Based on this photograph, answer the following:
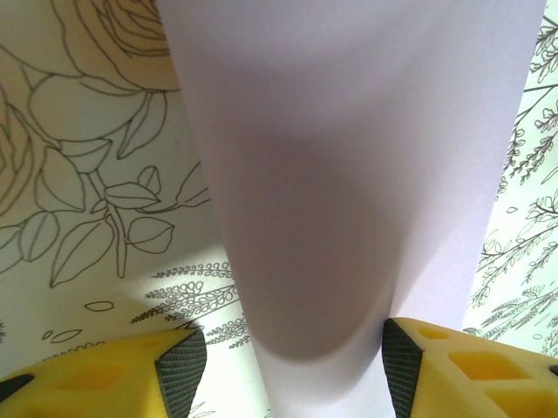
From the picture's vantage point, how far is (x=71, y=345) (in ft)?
0.250

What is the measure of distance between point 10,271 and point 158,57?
0.048 metres

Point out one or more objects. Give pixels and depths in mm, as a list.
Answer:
- paper (349, 173): 77 mm

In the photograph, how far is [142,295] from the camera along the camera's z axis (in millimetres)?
77

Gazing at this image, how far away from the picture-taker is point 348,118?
0.070m

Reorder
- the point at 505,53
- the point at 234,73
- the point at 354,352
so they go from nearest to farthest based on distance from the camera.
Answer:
1. the point at 234,73
2. the point at 505,53
3. the point at 354,352

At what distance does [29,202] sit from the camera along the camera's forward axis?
0.058m

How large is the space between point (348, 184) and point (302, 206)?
0.012m

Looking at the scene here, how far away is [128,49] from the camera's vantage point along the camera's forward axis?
0.173ft

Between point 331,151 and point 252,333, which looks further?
point 252,333

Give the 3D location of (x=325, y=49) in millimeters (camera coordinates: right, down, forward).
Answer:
(8, -29, 62)

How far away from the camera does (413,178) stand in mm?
86

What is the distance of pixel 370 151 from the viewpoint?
0.077 meters

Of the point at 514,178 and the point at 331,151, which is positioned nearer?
the point at 331,151

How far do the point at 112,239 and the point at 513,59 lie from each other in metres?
0.102

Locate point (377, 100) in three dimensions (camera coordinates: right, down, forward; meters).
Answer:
(0.020, -0.023, 0.071)

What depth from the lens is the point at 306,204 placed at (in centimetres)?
7.6

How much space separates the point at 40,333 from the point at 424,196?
97mm
